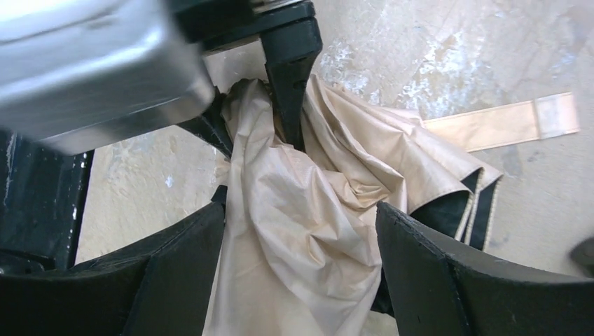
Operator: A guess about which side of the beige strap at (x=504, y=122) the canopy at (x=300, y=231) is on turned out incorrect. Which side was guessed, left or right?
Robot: right
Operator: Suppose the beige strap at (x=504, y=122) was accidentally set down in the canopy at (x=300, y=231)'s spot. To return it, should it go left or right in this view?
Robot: right
